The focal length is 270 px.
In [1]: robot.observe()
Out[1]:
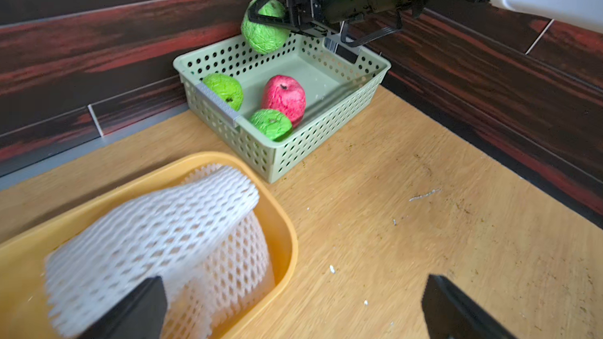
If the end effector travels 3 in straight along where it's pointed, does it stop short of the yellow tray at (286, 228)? yep
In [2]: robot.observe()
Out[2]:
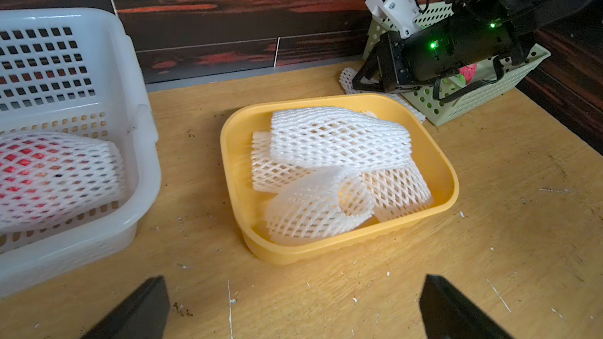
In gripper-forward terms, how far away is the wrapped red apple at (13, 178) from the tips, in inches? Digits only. 4.2
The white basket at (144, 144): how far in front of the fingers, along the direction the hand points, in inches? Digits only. 4.7
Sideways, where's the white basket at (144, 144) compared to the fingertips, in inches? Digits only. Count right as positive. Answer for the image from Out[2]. -4.3
